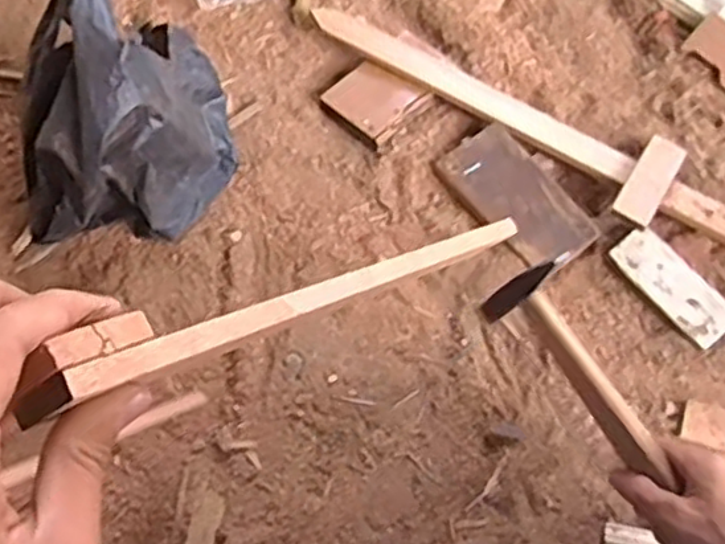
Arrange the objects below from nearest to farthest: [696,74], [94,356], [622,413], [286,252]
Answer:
[94,356] < [622,413] < [286,252] < [696,74]

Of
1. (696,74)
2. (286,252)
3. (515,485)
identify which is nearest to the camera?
(515,485)

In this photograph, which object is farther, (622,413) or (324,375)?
(324,375)

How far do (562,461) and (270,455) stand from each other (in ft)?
0.842

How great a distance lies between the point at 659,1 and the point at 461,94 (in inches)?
11.17

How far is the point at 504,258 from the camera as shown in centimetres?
76.7

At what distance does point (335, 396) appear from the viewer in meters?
0.714

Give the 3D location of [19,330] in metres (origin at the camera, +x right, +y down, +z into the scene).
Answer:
(-0.095, 0.016, 0.225)

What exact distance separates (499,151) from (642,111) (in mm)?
183

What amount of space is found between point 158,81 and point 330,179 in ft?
0.649

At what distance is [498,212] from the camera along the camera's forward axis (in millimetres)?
782

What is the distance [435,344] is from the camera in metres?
0.745

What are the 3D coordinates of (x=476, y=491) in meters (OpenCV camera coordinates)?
(0.098, 0.188, 0.686)

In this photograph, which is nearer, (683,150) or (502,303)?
(502,303)

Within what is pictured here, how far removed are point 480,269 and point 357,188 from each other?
0.144 m

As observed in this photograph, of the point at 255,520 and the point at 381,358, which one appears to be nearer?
the point at 255,520

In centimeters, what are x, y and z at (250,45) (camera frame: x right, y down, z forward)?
(-11.9, -24.1, 87.5)

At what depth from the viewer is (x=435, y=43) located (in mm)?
888

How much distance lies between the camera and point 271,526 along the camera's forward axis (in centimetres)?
66.5

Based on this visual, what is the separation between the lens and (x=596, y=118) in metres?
0.848

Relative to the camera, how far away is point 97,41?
2.092 ft

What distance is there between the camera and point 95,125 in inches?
25.26

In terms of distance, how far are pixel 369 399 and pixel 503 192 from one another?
242 mm
